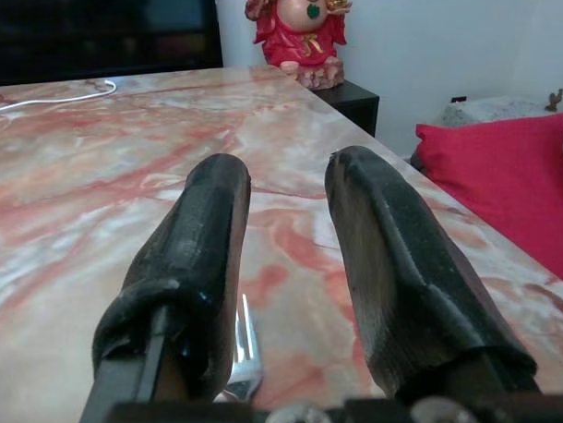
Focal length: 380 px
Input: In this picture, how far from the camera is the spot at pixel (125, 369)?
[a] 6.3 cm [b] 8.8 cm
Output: [a] 6.3 cm
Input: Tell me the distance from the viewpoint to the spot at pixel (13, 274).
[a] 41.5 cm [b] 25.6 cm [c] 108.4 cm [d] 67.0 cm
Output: [b] 25.6 cm
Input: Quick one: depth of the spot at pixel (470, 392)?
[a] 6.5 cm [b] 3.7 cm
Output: [a] 6.5 cm
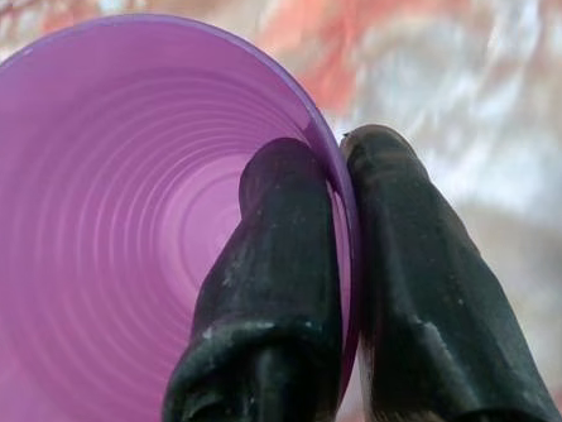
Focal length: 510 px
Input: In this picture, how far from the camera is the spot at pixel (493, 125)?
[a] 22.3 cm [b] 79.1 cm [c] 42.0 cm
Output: [a] 22.3 cm
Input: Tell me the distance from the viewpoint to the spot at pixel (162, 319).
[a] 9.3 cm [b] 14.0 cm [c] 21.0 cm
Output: [b] 14.0 cm
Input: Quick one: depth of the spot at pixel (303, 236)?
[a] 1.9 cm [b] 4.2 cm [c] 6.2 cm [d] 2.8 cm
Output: [c] 6.2 cm
